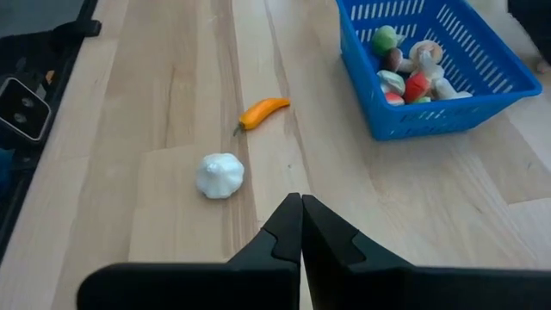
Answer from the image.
<question>In the camera frame (x forward, y right, z down), what are the coordinates of the white garlic bulb if the origin is placed at the point where the gripper's fingertips meet? Use centimetres.</question>
<answer>(9.3, -5.1, -0.6)</answer>
<question>Could you estimate how far the orange pepper is from the gripper's fingertips in each direction? Please give signed x, y, z in centimetres, where the axes are x forward, y right, z down.</question>
<answer>(14.2, -2.3, -6.0)</answer>
